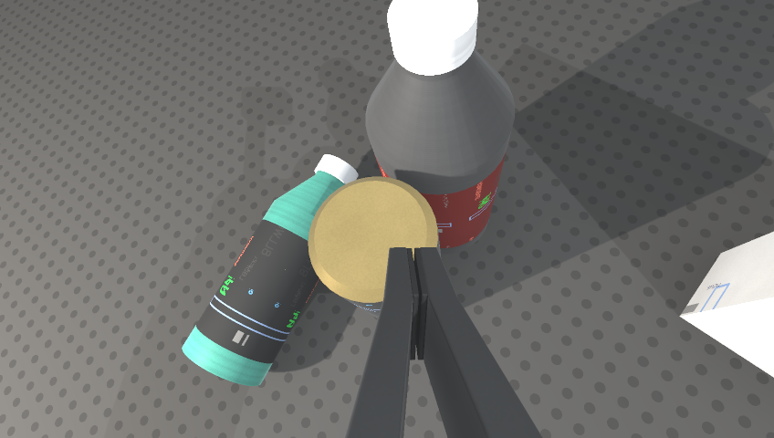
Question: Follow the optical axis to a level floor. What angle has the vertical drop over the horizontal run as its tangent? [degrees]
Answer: 67

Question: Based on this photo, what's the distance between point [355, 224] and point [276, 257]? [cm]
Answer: 10.7

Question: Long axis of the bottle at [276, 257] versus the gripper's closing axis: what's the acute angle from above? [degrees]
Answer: 62

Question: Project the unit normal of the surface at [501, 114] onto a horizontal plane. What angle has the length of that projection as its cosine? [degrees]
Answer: 31

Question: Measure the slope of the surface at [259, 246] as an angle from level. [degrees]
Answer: 14

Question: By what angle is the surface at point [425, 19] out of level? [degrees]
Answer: 0

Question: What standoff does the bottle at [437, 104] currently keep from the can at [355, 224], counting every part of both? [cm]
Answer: 0.7

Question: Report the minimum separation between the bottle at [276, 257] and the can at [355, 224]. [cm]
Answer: 2.8

